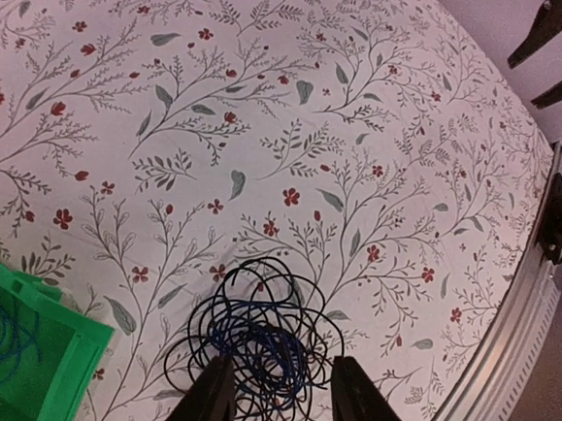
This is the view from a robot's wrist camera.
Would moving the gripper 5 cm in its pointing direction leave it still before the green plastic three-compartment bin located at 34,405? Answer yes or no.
no

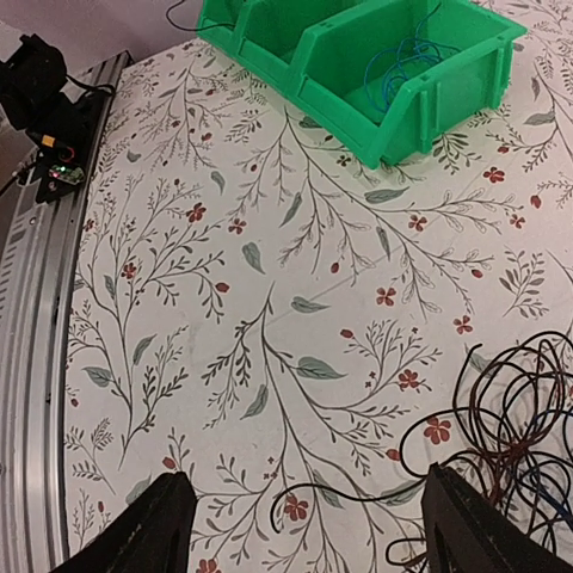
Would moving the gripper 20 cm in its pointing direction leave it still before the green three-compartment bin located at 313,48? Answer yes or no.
yes

